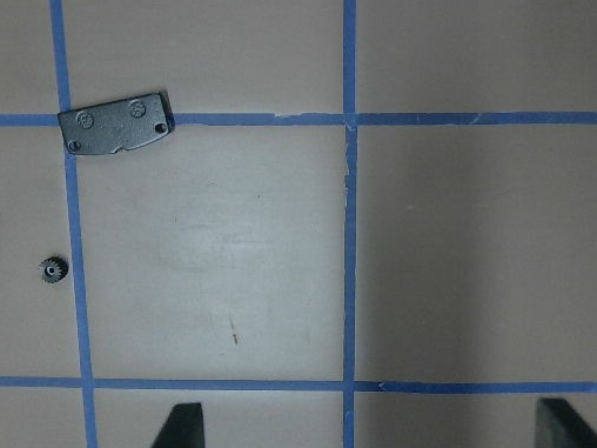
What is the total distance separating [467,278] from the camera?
18.54 inches

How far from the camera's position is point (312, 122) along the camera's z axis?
45.5cm

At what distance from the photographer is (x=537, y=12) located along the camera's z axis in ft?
1.392

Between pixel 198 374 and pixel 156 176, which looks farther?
pixel 198 374

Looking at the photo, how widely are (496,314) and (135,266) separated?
32.2 centimetres

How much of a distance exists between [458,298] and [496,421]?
0.408 feet

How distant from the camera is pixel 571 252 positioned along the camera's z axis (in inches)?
18.10

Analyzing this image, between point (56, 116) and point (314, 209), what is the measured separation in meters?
0.230

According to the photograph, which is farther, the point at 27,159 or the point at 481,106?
the point at 27,159

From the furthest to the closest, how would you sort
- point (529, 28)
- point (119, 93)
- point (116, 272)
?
point (116, 272) > point (119, 93) > point (529, 28)

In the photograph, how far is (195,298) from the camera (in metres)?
0.493

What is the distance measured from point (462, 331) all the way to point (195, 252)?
246mm

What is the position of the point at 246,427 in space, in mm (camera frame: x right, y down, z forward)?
(-48, 190, 514)

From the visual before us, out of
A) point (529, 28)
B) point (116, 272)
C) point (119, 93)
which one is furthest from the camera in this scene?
point (116, 272)

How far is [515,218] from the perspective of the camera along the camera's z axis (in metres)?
0.458

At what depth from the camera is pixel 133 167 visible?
1.553 feet

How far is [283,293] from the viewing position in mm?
486

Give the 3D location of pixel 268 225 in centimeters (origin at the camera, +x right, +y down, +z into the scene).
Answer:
(-2.6, 0.1, 47.5)

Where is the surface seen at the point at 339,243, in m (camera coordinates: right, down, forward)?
(0.035, 0.017, 0.473)

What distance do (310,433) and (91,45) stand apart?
0.391 meters

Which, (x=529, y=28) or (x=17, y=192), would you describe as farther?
(x=17, y=192)

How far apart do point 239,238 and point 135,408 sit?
192mm

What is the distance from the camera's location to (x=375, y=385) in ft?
1.627
